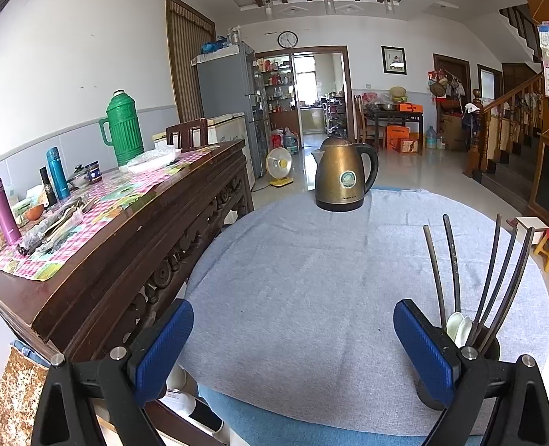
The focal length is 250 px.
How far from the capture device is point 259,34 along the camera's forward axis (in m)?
3.652

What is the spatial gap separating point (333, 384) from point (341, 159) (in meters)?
0.578

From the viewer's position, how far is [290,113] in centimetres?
434.6

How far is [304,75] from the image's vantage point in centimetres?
420.4

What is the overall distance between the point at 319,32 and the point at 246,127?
277.7 cm

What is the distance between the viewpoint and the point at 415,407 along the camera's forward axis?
204 millimetres

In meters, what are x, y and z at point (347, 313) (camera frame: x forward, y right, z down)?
(0.383, 0.123, 0.153)

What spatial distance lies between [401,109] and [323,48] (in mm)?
1858

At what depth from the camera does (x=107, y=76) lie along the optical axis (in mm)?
1217

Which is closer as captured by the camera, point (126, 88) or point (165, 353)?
point (165, 353)

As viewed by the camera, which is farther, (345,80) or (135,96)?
(345,80)

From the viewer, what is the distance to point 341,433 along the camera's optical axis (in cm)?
20.6

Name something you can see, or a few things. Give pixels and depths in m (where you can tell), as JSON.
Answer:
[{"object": "grey cloth", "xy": [312, 277], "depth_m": 0.481}, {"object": "cup", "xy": [488, 347]}, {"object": "carved wooden sideboard", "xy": [124, 233], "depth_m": 0.347}, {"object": "bronze electric kettle", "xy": [344, 175], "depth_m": 0.676}]

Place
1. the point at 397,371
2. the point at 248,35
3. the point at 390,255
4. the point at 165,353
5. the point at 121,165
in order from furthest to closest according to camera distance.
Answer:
the point at 248,35 > the point at 121,165 > the point at 390,255 > the point at 397,371 > the point at 165,353

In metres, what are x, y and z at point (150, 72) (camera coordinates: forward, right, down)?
(1.736, -1.165, -1.384)

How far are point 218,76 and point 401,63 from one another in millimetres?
3496

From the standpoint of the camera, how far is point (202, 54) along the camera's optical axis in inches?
96.85

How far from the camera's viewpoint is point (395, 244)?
532mm
